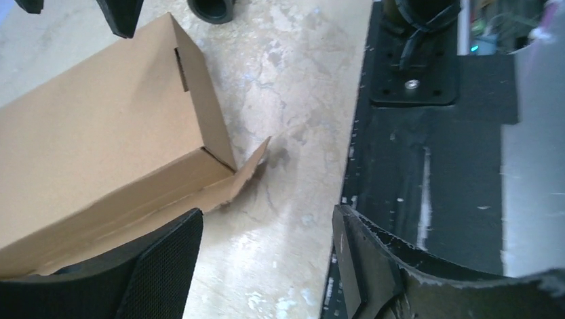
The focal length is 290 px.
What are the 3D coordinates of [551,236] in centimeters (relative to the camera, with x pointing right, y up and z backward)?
(17.4, -5.0, -18.4)

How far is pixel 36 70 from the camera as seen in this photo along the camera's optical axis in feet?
1.531

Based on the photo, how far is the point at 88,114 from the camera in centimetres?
28.3

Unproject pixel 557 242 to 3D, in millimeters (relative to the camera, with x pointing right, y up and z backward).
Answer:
(176, -53, -182)

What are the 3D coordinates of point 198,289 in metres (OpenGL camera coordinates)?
(-0.072, -0.111, -0.248)

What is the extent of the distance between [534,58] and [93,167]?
37.8 centimetres

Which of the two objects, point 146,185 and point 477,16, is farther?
point 477,16

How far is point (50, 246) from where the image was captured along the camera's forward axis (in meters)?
0.271

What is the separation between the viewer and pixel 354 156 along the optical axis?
0.823 feet

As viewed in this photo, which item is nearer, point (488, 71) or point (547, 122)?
point (547, 122)

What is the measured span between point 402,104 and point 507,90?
0.079 metres

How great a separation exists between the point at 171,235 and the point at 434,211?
184mm

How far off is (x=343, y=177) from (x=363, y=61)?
0.394ft

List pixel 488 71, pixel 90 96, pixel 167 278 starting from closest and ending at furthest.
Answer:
pixel 167 278 → pixel 488 71 → pixel 90 96

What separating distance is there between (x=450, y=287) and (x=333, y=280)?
178 millimetres

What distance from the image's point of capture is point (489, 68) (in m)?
0.238

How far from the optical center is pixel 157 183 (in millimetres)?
246

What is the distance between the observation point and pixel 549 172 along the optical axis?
0.198 meters

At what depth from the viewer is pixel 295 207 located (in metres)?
0.251

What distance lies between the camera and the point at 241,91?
0.320 metres

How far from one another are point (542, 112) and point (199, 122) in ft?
0.864

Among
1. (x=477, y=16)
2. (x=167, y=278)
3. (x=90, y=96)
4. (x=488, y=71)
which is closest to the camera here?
(x=167, y=278)
